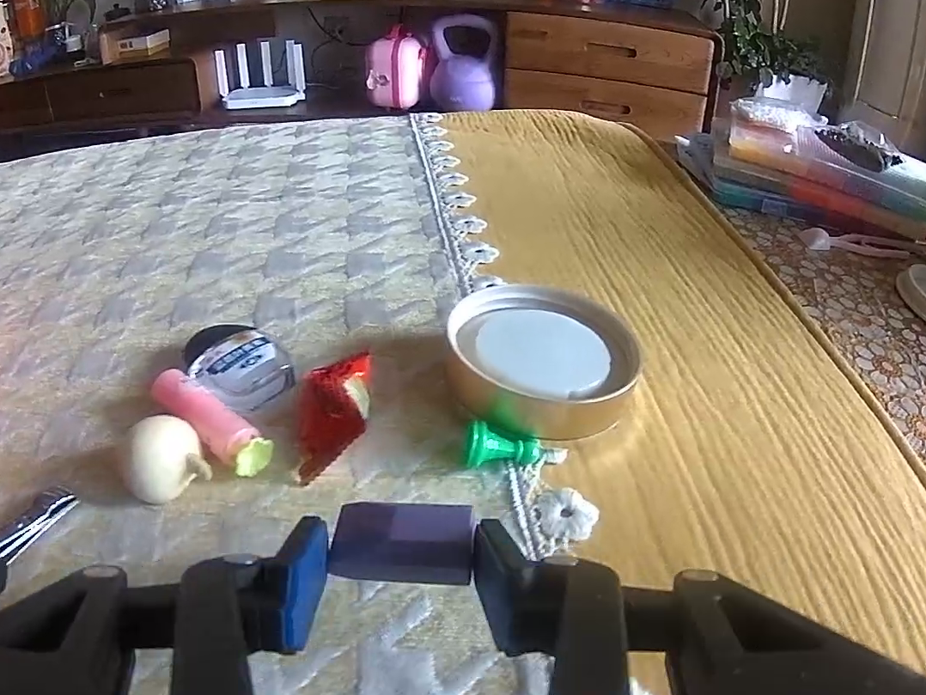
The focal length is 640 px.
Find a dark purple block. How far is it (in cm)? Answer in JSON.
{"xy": [402, 543], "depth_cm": 12.9}
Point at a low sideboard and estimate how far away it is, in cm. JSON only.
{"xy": [330, 64], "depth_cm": 174.8}
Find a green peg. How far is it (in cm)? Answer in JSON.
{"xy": [497, 442], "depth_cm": 21.6}
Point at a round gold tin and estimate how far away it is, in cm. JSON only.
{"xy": [544, 361], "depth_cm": 23.3}
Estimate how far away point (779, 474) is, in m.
0.21
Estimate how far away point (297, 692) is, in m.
0.16
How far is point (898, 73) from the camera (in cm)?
103.9
